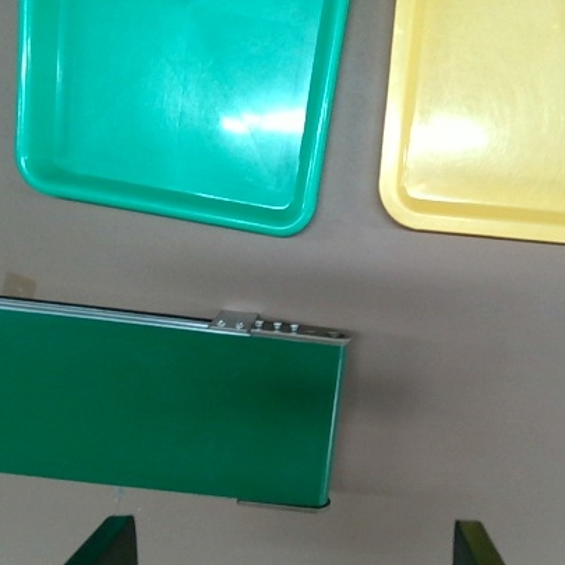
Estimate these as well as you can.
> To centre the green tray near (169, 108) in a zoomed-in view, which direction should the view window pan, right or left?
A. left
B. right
A
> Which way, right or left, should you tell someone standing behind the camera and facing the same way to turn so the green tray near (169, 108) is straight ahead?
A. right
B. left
B
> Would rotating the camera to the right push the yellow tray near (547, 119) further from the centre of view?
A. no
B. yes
A
